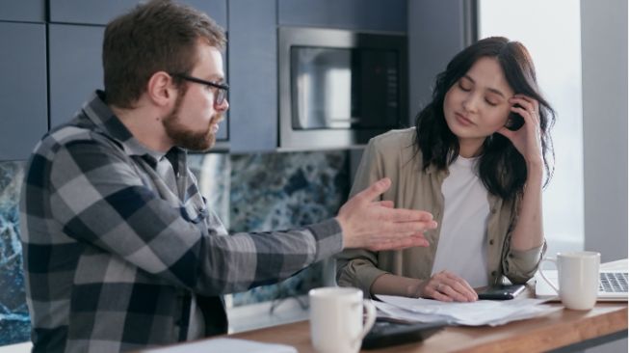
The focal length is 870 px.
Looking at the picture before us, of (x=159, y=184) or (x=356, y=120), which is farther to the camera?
(x=356, y=120)

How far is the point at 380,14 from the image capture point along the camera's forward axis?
3.73 m

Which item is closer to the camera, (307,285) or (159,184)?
(159,184)

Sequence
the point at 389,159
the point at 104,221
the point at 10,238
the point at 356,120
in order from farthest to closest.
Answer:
the point at 356,120, the point at 10,238, the point at 389,159, the point at 104,221

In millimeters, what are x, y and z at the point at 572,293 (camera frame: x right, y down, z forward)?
(524, 238, 1771)

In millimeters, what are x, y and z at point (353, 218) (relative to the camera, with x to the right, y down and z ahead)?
(77, 81, 1697)

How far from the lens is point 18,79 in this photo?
2750 millimetres

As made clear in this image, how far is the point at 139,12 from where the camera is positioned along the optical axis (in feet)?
5.84

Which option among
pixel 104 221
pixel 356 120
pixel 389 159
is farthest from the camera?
pixel 356 120

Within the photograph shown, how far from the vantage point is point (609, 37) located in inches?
129

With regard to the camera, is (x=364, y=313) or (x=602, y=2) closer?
(x=364, y=313)

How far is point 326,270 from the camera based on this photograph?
13.2 ft

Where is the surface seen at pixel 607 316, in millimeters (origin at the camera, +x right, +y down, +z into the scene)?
(584, 280, 1742)

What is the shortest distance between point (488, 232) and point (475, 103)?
13.4 inches

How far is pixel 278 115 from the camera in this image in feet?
11.3

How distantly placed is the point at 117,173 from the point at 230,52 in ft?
5.75

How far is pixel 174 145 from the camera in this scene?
1.81 metres

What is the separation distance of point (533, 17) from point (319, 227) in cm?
218

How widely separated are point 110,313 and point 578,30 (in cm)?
240

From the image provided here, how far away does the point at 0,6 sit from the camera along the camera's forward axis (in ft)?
8.88

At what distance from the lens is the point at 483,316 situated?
1.65m

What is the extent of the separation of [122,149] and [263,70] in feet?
5.60

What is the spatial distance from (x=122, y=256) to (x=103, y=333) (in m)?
0.16
